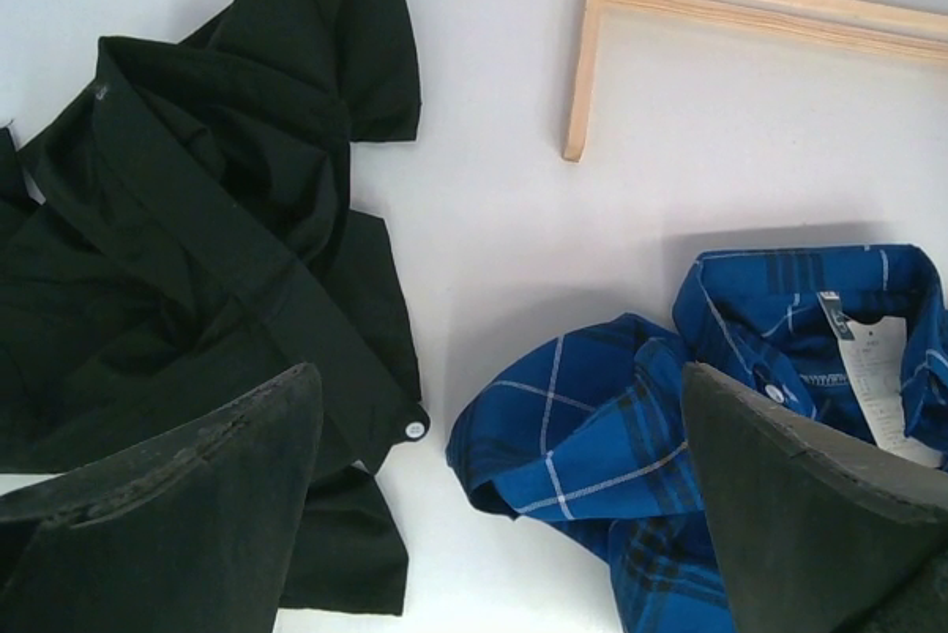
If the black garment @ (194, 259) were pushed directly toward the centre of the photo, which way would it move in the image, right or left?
right

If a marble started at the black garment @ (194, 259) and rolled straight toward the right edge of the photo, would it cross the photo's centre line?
yes

